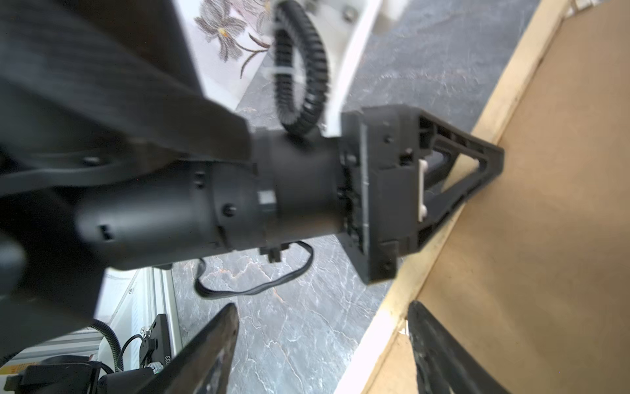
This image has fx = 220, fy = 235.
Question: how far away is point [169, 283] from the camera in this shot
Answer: 40.3 centimeters

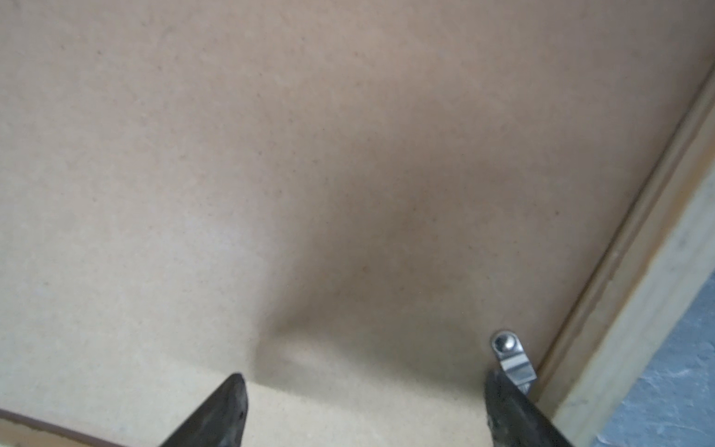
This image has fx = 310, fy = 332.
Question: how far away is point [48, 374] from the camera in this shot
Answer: 12.8 centimeters

